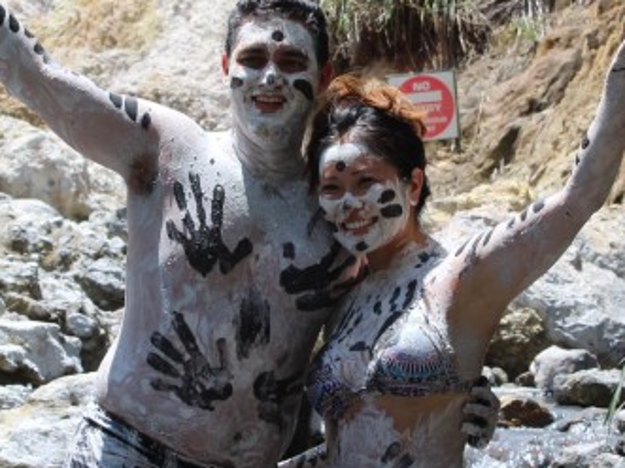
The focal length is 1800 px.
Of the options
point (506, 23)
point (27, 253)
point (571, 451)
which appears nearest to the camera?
point (571, 451)

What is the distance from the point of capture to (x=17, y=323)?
279 inches

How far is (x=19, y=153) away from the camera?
37.3ft

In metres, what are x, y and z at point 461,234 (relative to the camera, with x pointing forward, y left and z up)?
(8.48, -0.70, 0.00)

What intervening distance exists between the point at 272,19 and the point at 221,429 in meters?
0.71

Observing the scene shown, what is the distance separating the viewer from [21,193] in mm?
11256

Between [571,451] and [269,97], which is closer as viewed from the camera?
[269,97]

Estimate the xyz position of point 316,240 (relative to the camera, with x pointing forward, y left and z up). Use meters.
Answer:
(3.07, -0.01, -0.01)

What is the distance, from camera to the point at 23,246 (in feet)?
28.8

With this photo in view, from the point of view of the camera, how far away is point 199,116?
1431 cm

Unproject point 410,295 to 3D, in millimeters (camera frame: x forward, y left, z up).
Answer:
(2883, -157, -98)

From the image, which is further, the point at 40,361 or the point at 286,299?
the point at 40,361

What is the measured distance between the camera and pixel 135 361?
3.02m

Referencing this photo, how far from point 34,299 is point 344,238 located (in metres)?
4.89

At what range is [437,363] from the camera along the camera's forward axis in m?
2.81

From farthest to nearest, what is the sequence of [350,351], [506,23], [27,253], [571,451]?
[506,23] > [27,253] > [571,451] > [350,351]

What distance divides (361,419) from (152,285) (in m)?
0.47

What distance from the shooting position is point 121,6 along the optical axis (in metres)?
17.1

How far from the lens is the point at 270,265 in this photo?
3.05 metres

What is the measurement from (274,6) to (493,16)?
10.1 metres

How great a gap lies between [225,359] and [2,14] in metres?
0.70

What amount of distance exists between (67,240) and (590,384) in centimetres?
299

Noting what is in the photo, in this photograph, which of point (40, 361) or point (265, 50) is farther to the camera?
point (40, 361)
